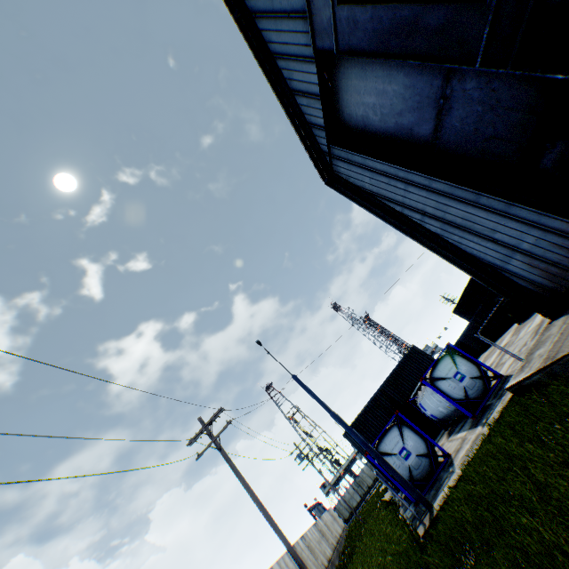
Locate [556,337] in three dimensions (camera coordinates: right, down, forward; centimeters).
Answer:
(846, 164, 883)

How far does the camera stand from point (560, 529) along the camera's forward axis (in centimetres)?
376

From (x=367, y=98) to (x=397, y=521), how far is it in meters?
19.4

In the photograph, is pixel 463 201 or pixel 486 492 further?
pixel 463 201

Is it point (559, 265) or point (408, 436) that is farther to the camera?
point (408, 436)

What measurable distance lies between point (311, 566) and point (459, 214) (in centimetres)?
2727

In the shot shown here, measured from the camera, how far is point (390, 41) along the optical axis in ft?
26.1

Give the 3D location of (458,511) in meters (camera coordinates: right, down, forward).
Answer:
(4.74, 6.19, 7.76)

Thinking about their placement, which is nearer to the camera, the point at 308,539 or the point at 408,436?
the point at 408,436

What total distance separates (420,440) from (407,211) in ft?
38.8

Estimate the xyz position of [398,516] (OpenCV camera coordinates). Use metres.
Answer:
(6.69, 13.56, 16.66)

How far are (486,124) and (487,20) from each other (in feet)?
8.97

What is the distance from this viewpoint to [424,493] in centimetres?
1374

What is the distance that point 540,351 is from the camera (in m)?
9.40

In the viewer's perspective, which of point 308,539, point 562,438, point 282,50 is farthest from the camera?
point 308,539

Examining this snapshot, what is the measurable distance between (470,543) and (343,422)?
727 cm

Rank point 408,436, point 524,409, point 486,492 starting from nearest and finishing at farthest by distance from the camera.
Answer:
point 486,492 < point 524,409 < point 408,436

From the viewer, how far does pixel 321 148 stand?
44.1 ft

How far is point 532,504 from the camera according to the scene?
16.1ft

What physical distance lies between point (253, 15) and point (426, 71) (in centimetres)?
699

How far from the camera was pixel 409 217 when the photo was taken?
12.6m

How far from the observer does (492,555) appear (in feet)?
18.1

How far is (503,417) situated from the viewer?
32.4 feet
